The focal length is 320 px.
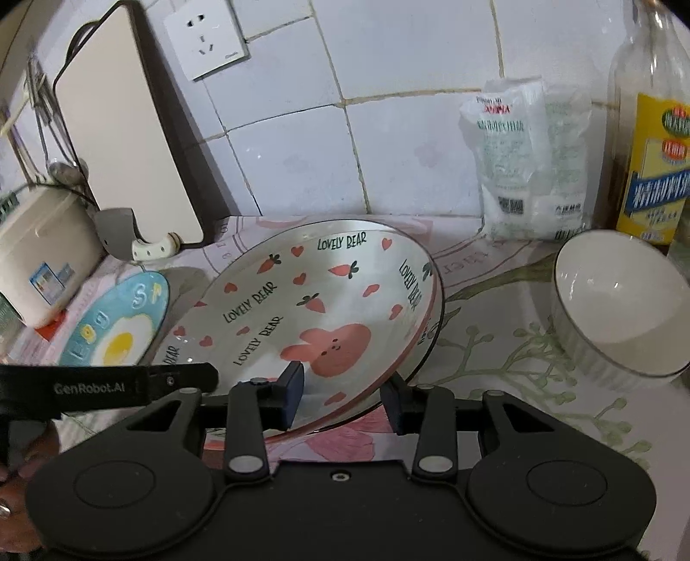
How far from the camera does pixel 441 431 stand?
0.070 metres

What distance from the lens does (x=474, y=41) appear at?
18.1cm

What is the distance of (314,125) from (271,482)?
12.69 inches

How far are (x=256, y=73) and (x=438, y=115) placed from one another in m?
0.186

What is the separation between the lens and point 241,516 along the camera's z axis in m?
0.043

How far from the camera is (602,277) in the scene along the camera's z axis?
0.171 meters

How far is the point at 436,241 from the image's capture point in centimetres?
29.3

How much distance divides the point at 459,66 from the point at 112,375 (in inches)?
12.49

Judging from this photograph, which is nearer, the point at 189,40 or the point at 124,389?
the point at 124,389

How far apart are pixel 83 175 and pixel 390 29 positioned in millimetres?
527

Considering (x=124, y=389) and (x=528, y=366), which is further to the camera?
(x=528, y=366)

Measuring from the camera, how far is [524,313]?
21.1 centimetres

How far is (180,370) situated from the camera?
0.534 ft

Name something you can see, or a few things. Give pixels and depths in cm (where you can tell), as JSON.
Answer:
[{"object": "white bag", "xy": [526, 160], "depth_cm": 20.9}, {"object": "plate", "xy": [319, 311], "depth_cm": 21.1}, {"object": "rice cooker", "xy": [43, 255]}]

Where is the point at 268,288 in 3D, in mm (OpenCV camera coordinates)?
(-52, -7, 236)

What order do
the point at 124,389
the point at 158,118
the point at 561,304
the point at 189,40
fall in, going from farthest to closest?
the point at 158,118
the point at 189,40
the point at 561,304
the point at 124,389

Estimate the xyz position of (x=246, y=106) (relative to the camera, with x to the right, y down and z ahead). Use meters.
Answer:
(-0.101, -0.209, 0.296)

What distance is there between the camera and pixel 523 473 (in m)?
0.049
